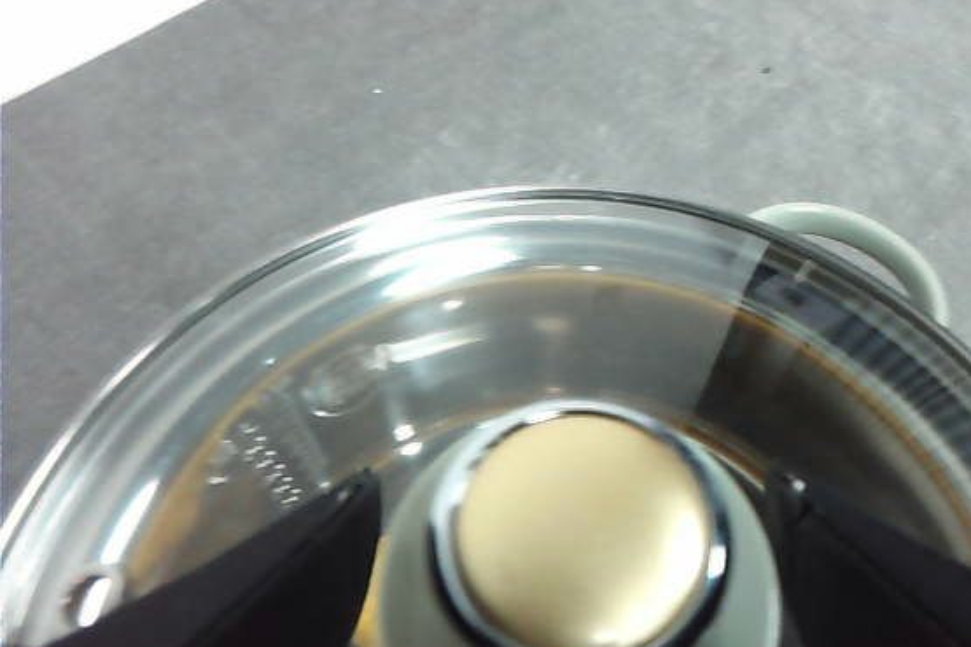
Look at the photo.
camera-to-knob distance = 0.119 m
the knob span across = 0.038 m
